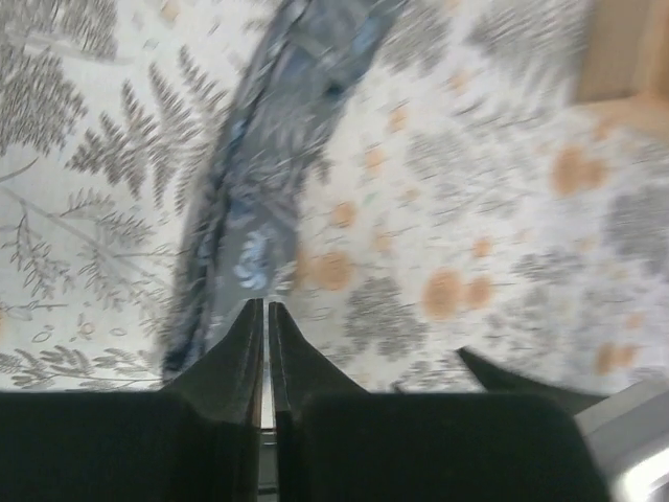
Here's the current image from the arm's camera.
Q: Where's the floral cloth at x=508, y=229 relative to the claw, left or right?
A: right
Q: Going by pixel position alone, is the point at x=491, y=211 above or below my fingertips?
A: above
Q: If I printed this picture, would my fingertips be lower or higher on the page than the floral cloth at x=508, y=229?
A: lower
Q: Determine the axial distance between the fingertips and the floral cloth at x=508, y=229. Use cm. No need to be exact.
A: 18 centimeters
